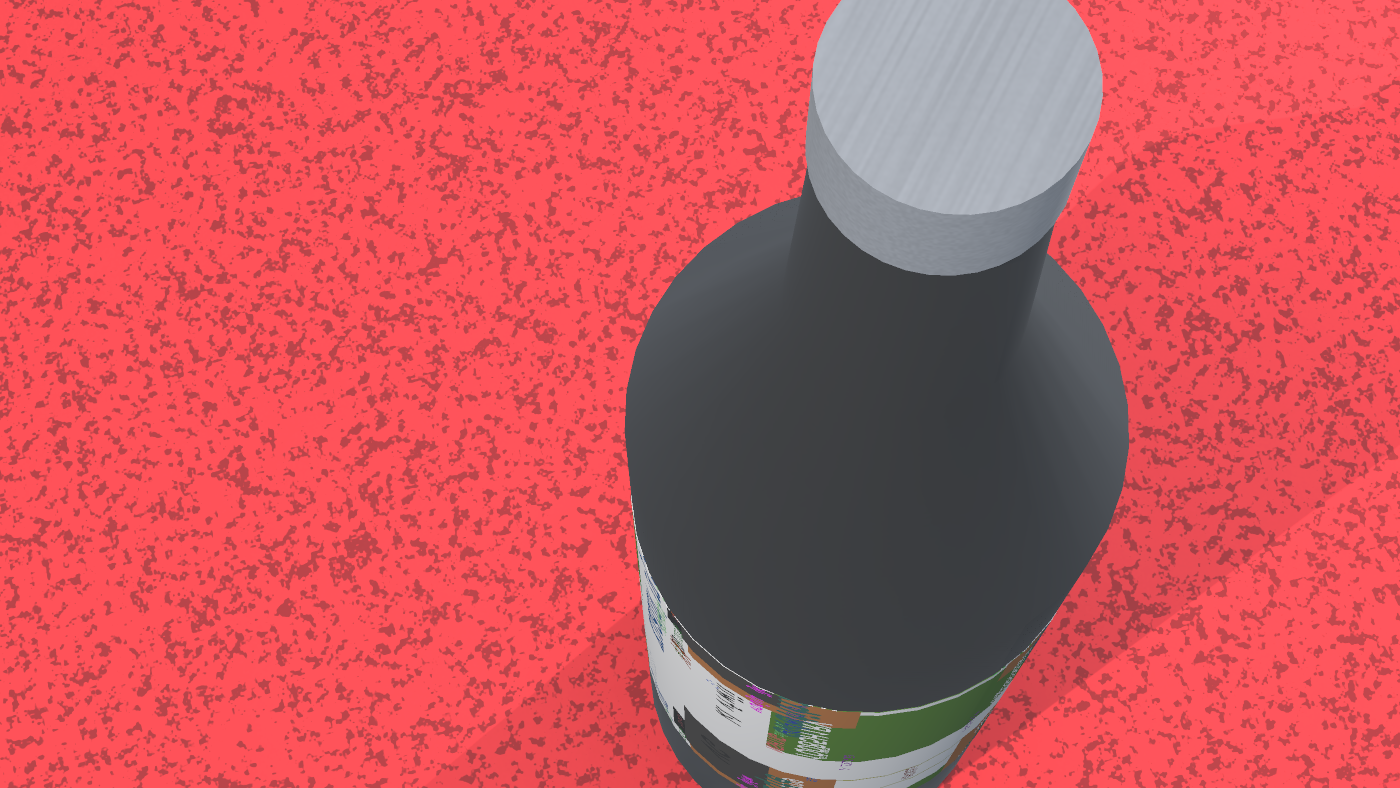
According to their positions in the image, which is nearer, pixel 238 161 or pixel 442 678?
pixel 442 678

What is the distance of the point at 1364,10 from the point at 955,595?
309 mm

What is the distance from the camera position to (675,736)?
0.491m

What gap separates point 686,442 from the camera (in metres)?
0.327

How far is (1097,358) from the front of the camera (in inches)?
13.15

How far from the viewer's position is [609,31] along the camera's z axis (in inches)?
22.61

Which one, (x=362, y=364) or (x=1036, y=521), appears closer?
(x=1036, y=521)

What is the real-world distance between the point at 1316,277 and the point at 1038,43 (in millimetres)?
334

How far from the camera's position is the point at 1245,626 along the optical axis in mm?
527

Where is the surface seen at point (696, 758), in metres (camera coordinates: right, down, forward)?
(-0.001, 0.076, 0.484)

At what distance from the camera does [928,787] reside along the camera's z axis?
493mm

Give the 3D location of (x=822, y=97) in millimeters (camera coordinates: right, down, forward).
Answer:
(13, -31, 238)

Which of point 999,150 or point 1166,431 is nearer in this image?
point 999,150

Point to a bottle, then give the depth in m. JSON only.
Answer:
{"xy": [879, 412], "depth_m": 0.294}

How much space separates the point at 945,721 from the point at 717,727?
2.01 inches

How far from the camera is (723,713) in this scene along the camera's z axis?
41.0 centimetres

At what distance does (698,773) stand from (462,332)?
122 millimetres

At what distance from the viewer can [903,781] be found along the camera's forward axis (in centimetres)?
45.4
